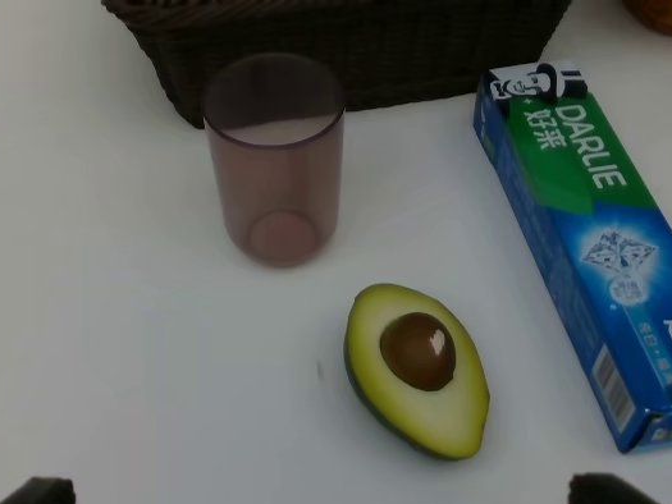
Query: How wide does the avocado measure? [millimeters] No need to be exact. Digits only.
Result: 81
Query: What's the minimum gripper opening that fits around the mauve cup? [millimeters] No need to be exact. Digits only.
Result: 62
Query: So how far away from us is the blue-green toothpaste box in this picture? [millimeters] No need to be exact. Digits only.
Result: 372
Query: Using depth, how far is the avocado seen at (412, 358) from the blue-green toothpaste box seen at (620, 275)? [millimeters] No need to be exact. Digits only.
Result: 111
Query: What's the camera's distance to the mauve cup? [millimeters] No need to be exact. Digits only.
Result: 384
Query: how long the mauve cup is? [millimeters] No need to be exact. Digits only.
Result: 110
